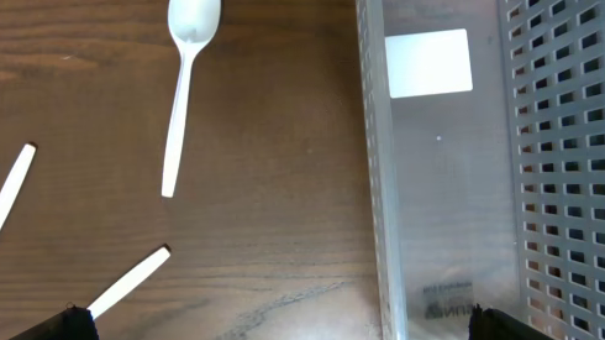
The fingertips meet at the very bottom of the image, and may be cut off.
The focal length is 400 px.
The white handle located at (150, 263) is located 8.8 in from the end effector's fingertips.
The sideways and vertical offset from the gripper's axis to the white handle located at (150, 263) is 3.7 in left and 4.3 in down.
